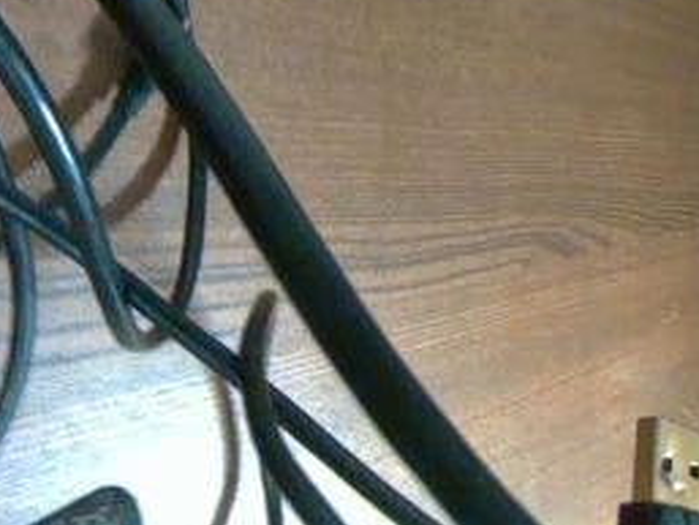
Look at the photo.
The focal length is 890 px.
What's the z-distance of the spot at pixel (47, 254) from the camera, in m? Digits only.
0.273
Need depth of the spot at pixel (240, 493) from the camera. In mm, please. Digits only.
333
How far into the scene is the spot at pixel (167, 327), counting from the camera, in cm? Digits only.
29.6
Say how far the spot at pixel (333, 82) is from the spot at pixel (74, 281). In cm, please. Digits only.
12.1
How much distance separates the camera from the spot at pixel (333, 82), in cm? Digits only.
34.5
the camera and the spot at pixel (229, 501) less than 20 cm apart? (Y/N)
N
